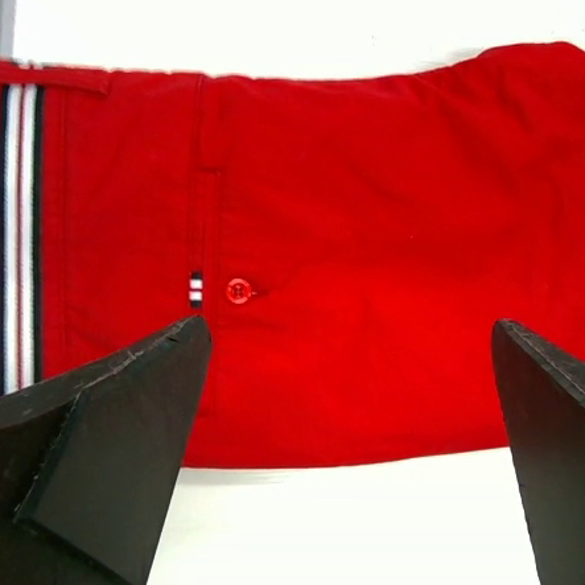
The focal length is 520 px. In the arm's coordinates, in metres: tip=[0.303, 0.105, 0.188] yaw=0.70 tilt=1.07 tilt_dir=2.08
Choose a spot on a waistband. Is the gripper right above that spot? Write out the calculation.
Waistband: pixel (20, 229)
Going straight down, the gripper lands at: (271, 341)
Gap right in the image ≈ -0.130 m
Gap up in the image ≈ 0.056 m
Image right, in the arm's axes = (cos(yaw), sin(yaw)) = (cos(0.70), sin(0.70)) = (0.765, 0.644)
Image up, in the arm's axes = (-sin(yaw), cos(yaw)) = (-0.644, 0.765)
Move = gap right * image right + gap up * image up = -0.130 * (0.765, 0.644) + 0.056 * (-0.644, 0.765) = (-0.136, -0.041) m
Goal = tip + move = (0.303, 0.105) + (-0.136, -0.041) = (0.167, 0.064) m
Distance to move = sqrt((-0.136)^2 + (-0.041)^2) = 0.142 m
Lined up (within 0.02 m)? 0.142 >= 0.02, so no
